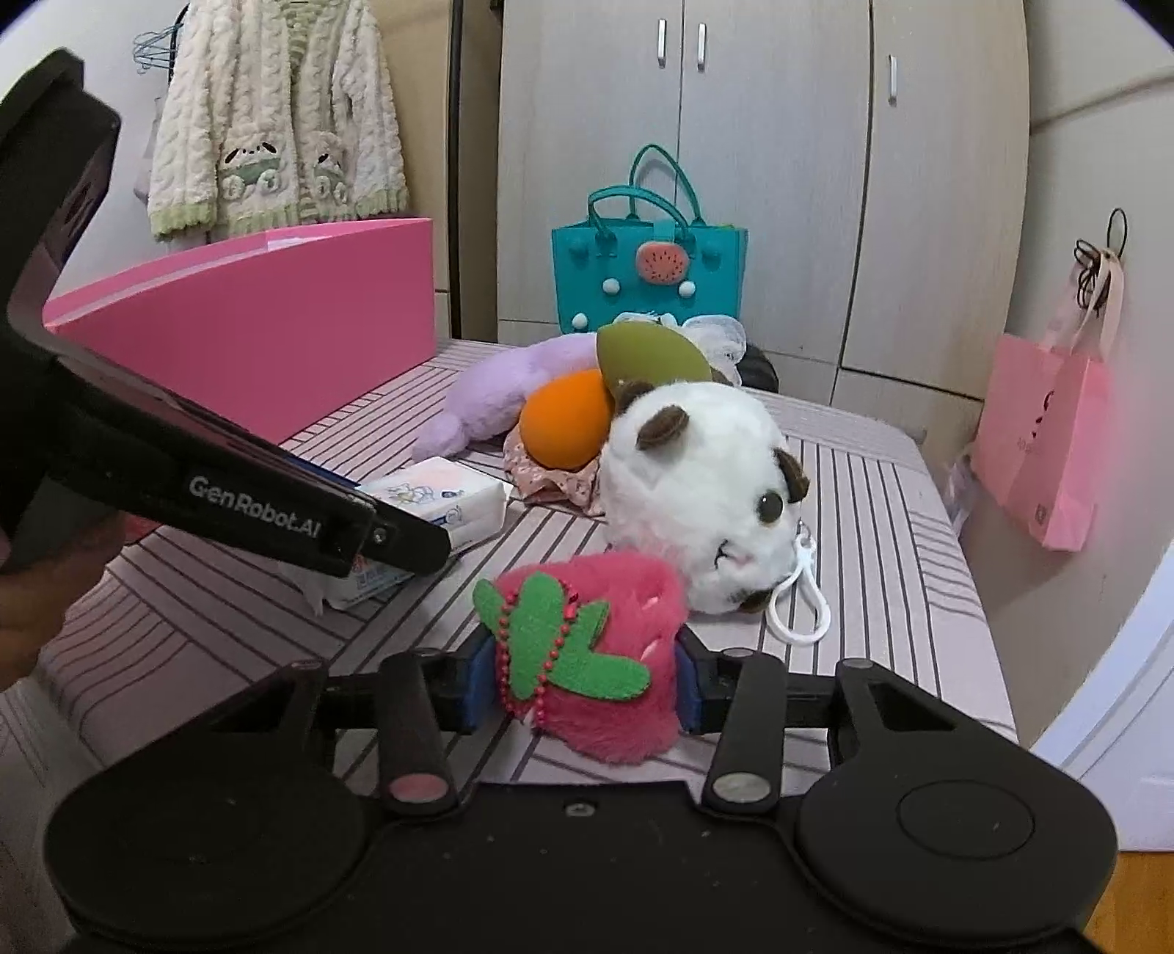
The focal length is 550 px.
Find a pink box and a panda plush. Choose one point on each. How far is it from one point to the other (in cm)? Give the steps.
Pink box: at (271, 329), depth ≈ 25.2 cm
Panda plush: at (703, 485), depth ≈ 15.4 cm
Gap in the image plane ≈ 22.1 cm
Depth gap = 25.2 - 15.4 = 9.8 cm
Straight-line distance = √(gap in the image plane² + depth gap²) = √(22.1² + 9.8²) = 24.2 cm
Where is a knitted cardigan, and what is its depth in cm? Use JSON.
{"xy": [279, 127], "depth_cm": 73.0}
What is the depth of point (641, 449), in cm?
16.5
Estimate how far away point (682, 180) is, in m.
0.854
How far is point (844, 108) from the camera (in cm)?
70.1
